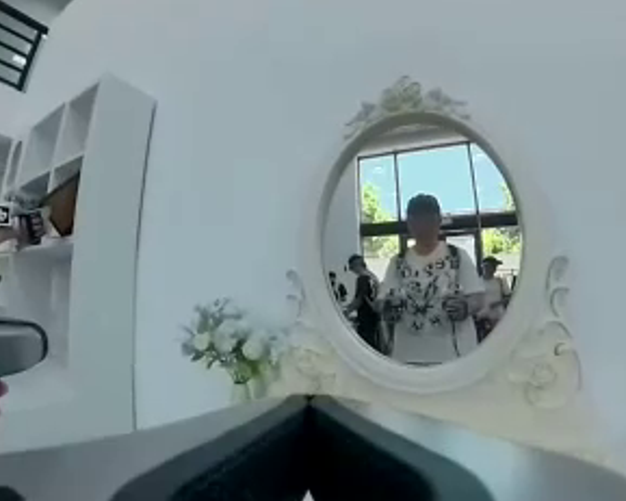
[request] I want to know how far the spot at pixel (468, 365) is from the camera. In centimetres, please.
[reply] 61.9 centimetres
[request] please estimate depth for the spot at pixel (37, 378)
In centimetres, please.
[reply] 95.0 centimetres
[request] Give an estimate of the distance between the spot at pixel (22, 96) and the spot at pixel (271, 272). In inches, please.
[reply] 108.9 inches
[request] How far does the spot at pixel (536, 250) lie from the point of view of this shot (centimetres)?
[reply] 59.2 centimetres
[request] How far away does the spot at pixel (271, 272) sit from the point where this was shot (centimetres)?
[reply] 81.5 centimetres
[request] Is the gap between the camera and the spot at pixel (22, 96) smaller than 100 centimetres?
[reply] No
